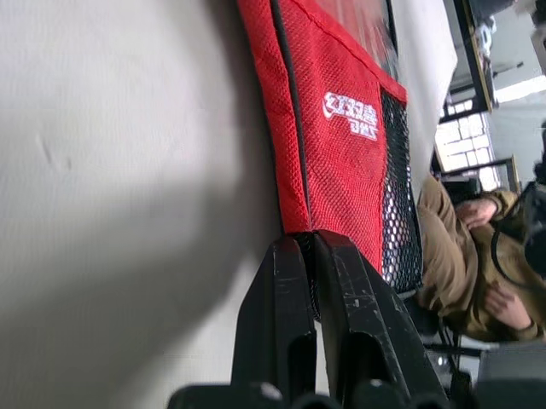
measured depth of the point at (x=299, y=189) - 10.1 cm
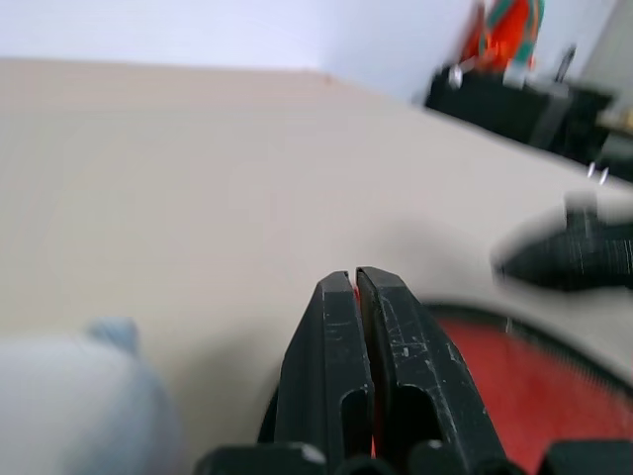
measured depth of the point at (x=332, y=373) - 6.2 cm
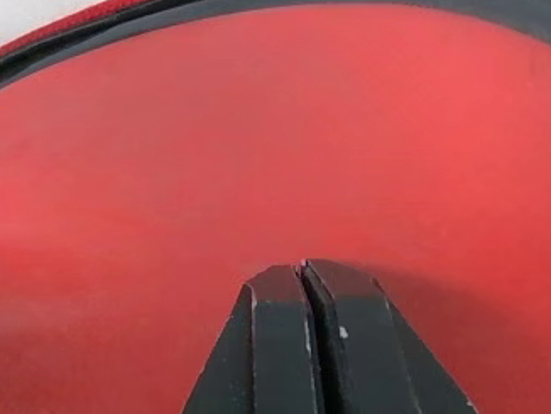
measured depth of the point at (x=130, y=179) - 12.8 cm
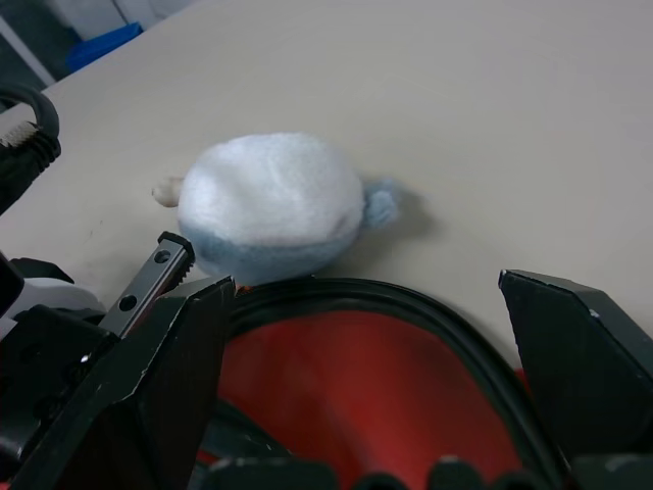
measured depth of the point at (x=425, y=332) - 15.9 cm
